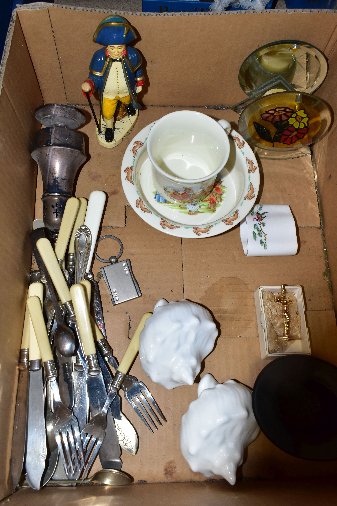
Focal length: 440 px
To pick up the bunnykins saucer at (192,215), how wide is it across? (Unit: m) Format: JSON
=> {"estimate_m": 0.161}
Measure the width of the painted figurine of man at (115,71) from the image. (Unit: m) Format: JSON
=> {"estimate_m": 0.060}
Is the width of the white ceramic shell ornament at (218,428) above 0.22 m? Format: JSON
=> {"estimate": false}
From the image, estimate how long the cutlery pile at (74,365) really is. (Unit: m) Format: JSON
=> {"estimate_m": 0.311}
